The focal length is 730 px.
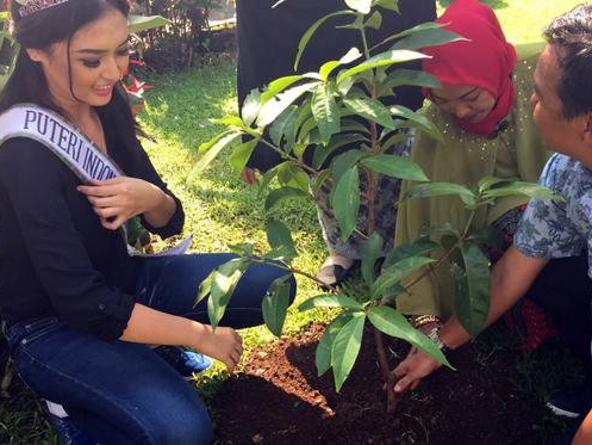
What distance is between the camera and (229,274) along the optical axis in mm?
1455

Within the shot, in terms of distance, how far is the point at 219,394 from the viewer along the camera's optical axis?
2155 mm

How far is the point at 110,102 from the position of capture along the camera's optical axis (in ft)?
6.57

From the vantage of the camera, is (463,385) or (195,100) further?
(195,100)

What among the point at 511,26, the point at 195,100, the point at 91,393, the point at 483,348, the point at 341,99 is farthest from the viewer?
the point at 511,26

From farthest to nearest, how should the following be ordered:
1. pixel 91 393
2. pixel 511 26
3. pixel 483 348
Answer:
pixel 511 26
pixel 483 348
pixel 91 393

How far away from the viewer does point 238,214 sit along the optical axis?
3.30 metres

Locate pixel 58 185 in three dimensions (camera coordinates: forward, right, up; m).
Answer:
(1.74, -0.56, 0.09)

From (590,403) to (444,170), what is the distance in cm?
75

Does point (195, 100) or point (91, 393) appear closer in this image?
point (91, 393)

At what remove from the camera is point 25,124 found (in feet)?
5.58

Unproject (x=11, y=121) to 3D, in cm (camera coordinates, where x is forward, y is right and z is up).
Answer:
(171, -65, 23)

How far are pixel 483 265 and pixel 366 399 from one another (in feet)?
2.07

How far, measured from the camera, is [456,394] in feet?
6.50

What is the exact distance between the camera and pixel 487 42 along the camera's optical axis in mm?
1896

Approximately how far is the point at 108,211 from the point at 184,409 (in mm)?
521

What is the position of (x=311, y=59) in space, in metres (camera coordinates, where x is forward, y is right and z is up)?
(2.28, 0.05, 0.51)

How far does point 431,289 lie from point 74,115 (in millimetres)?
1145

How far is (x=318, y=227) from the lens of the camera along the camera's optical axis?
3128mm

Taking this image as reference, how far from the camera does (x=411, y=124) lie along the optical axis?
152 centimetres

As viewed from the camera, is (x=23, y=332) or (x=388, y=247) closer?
(x=23, y=332)

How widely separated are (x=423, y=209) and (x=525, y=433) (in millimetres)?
705

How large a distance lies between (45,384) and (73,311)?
227 mm
